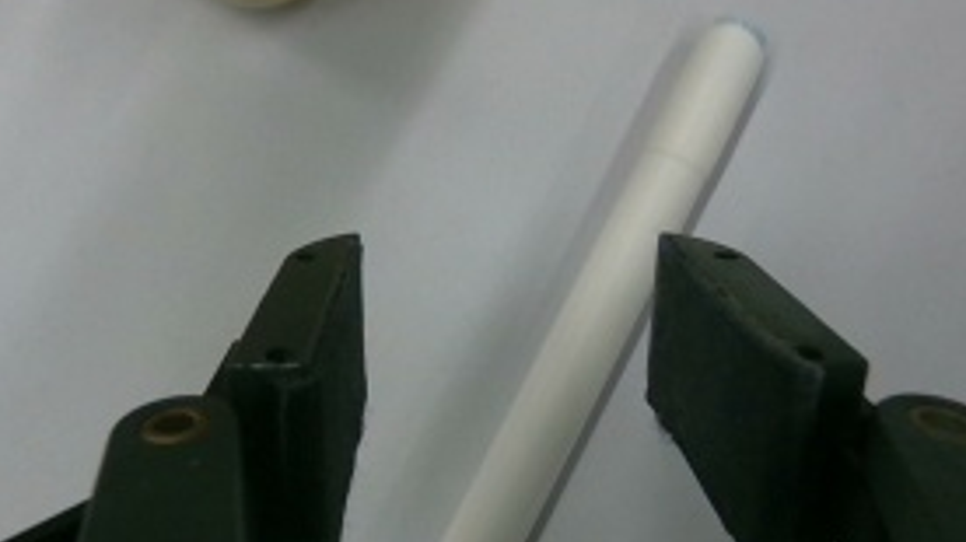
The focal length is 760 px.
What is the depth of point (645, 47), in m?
0.153
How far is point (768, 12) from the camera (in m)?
0.148
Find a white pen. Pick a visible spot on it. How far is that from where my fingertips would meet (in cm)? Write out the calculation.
Where the fingertips would meet: pixel (512, 292), depth ≈ 11.4 cm
White pen: pixel (593, 347), depth ≈ 14.0 cm
Ahead = object depth - fingertip depth = 14.0 - 11.4 = 2.6 cm
Right of the fingertips ≈ 1.7 cm
Down from the fingertips ≈ 1.2 cm
Total distance = sqrt(ahead^2 + right^2 + down^2) = sqrt(2.6^2 + 1.7^2 + 1.2^2) = 3.3 cm
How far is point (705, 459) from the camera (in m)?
0.091
